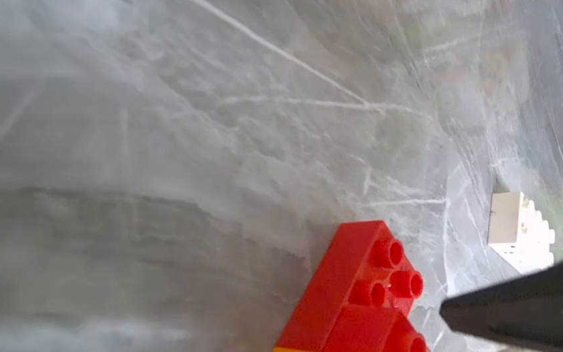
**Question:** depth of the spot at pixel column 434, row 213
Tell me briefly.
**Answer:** Somewhere near 208 millimetres.

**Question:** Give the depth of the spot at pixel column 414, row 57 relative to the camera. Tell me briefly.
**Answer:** 210 millimetres from the camera.

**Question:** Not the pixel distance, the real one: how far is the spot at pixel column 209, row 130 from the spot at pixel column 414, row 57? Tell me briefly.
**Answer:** That's roughly 119 millimetres.

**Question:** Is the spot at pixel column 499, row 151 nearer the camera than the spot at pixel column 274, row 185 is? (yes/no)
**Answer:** no

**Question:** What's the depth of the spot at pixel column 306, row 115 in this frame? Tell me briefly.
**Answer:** The depth is 158 millimetres.

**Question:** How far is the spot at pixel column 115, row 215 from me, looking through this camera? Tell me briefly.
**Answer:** 114 millimetres or so.

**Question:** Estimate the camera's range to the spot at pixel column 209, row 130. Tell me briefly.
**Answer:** It's about 133 millimetres away.

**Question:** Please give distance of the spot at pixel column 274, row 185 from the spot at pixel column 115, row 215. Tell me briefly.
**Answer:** Around 46 millimetres.

